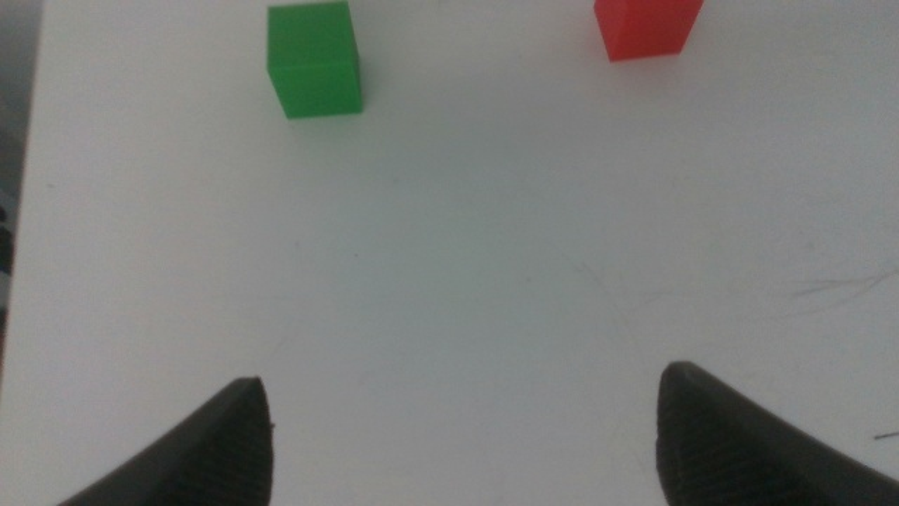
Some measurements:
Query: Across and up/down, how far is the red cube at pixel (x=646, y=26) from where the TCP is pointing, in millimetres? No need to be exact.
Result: 124 millimetres to the right; 62 millimetres up
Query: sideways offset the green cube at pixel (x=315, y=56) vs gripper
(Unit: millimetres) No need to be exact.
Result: 85 millimetres to the left
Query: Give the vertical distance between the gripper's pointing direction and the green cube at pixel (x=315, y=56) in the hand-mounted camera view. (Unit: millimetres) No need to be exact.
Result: 45 millimetres up
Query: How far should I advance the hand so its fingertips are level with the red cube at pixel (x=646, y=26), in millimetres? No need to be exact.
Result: ~337 millimetres
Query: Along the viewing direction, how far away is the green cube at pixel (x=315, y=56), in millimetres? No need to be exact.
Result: ~388 millimetres
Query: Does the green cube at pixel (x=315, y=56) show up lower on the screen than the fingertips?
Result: no
